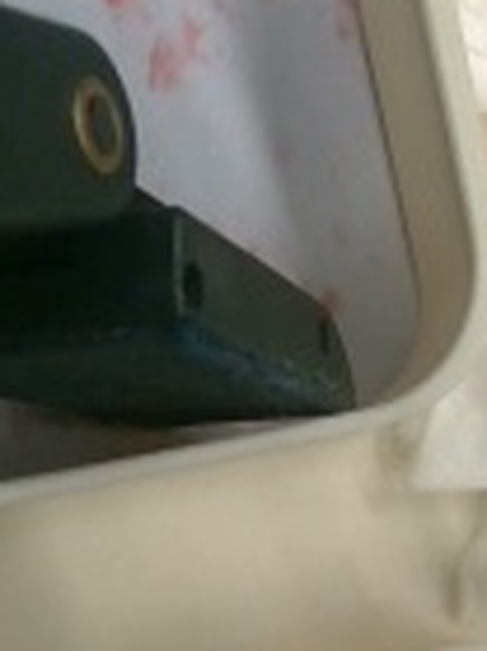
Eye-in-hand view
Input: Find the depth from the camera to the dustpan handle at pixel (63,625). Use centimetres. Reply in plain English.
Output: Along the camera's viewing axis, the dustpan handle at pixel (63,625) is 9.5 centimetres out.
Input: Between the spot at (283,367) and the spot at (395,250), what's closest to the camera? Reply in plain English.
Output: Depth-wise, of the spot at (283,367) and the spot at (395,250), the nearer is the spot at (283,367).
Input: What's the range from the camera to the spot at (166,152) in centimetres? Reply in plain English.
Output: In this image, the depth of the spot at (166,152) is roughly 11.7 centimetres.
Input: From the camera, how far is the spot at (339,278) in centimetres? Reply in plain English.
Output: The estimated depth of the spot at (339,278) from the camera is 11.9 centimetres.
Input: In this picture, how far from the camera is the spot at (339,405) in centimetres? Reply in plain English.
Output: The estimated depth of the spot at (339,405) from the camera is 10.0 centimetres.
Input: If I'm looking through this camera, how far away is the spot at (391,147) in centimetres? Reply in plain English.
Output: Looking through the camera, the spot at (391,147) is about 12.2 centimetres away.
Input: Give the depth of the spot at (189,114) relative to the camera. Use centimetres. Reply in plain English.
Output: The distance between the lens and the spot at (189,114) is 11.8 centimetres.
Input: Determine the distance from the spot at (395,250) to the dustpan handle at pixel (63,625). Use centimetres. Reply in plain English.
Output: The 3D distance between the spot at (395,250) and the dustpan handle at pixel (63,625) comes to 5.7 centimetres.
